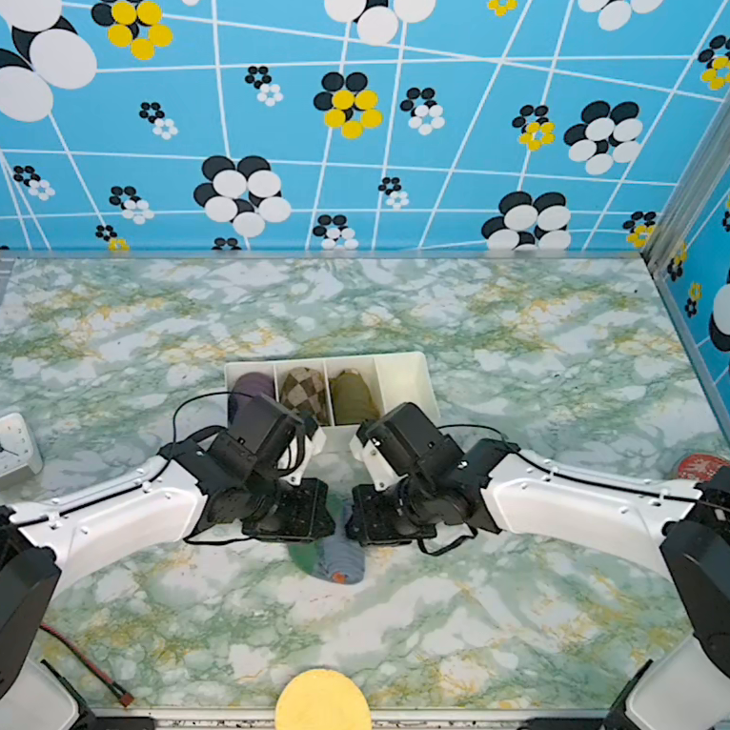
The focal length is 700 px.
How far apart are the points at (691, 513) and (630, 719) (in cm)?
27.9
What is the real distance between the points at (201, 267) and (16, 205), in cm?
32.9
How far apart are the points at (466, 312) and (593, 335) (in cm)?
19.9
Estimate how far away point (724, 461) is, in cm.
93.4
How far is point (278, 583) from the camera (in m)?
0.870
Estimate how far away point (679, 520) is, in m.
0.487
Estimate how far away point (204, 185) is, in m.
1.167
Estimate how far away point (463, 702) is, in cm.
78.7
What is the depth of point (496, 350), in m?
1.097
